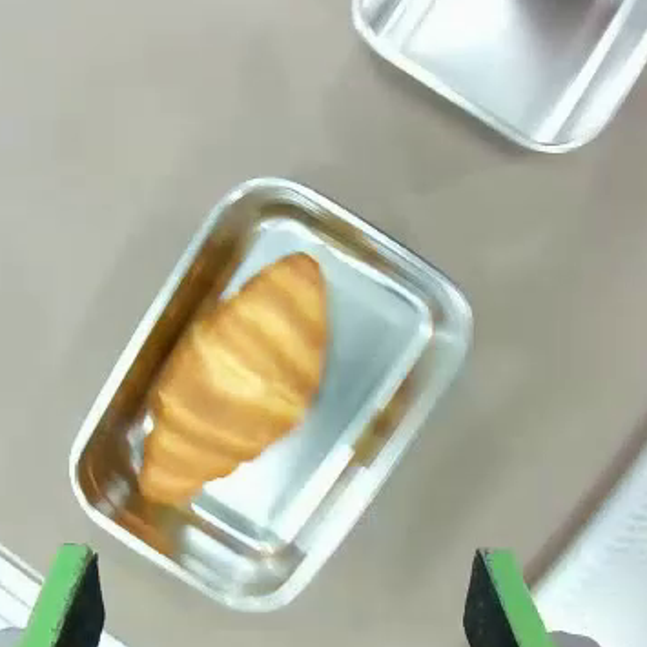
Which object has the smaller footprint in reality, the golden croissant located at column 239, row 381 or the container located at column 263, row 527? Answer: golden croissant
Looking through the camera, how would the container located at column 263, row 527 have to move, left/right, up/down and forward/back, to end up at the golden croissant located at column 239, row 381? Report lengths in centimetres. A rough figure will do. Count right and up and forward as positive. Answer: [-1, +8, -5]
